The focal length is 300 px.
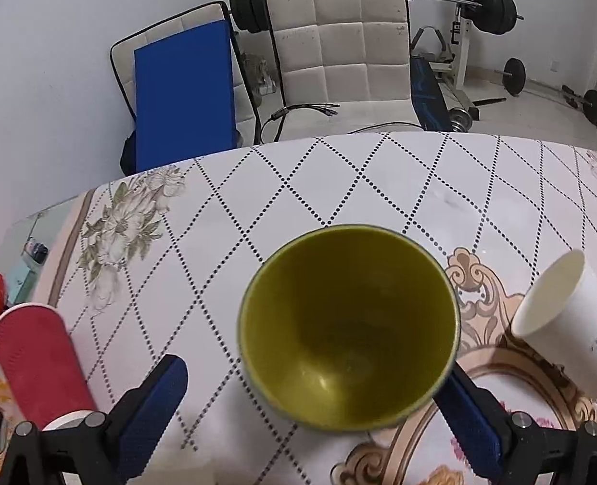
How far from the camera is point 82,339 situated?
0.220m

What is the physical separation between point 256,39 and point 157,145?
1.278 metres

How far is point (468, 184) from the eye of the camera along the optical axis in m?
0.241

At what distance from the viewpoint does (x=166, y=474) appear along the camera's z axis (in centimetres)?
14.9

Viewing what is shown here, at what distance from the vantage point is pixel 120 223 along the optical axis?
11.52 inches

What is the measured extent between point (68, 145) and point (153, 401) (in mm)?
806

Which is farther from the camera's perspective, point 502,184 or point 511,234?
point 502,184

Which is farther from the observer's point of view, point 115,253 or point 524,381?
point 115,253

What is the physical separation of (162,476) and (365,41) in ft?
3.231

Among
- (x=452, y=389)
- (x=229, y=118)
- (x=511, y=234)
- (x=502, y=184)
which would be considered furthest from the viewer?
(x=229, y=118)

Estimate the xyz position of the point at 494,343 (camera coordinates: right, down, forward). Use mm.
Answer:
(137, 68, 165)

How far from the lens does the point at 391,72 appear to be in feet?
2.518

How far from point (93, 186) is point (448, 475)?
934 mm

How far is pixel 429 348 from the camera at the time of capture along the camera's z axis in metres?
0.095

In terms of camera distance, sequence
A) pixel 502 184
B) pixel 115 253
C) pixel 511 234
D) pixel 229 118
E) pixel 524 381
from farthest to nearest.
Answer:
pixel 229 118 > pixel 115 253 > pixel 502 184 > pixel 511 234 > pixel 524 381

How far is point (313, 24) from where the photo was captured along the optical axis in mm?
678

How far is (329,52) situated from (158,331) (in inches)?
33.59

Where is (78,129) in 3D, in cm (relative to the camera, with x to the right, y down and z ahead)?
(-60.0, -32.6, 60.2)

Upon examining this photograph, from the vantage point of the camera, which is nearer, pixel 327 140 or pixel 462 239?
pixel 462 239

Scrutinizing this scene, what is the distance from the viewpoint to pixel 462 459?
128 mm

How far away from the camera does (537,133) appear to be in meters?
1.304

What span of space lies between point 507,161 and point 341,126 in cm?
60.4

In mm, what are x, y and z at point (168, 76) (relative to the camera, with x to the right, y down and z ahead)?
(-358, -467, 668)
